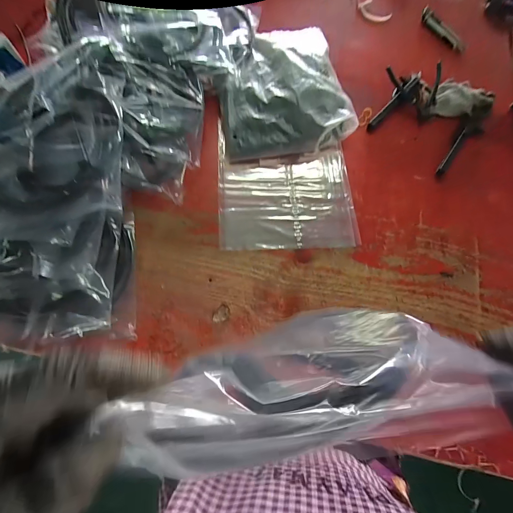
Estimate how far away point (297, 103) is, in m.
0.621
